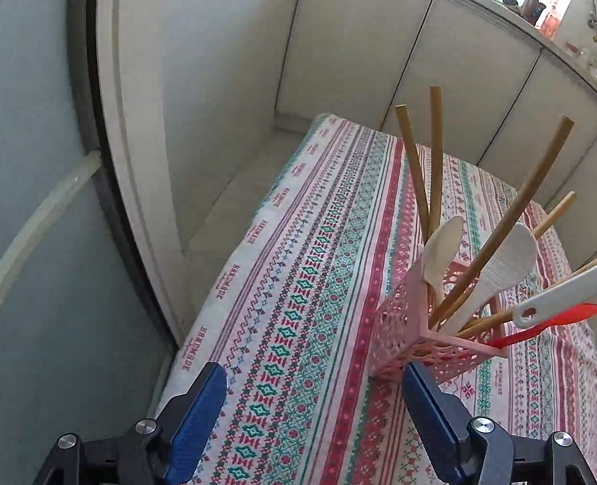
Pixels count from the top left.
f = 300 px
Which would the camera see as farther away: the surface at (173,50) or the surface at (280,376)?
the surface at (173,50)
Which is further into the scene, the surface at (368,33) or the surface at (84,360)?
the surface at (368,33)
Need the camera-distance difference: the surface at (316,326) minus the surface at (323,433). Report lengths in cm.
6.2 centimetres
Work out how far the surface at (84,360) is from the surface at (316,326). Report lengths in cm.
24.4 centimetres
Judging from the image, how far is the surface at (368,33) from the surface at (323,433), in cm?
105.6 centimetres
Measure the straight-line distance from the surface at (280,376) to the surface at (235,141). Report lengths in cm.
72.1 centimetres
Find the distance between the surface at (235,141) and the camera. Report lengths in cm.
80.5 centimetres
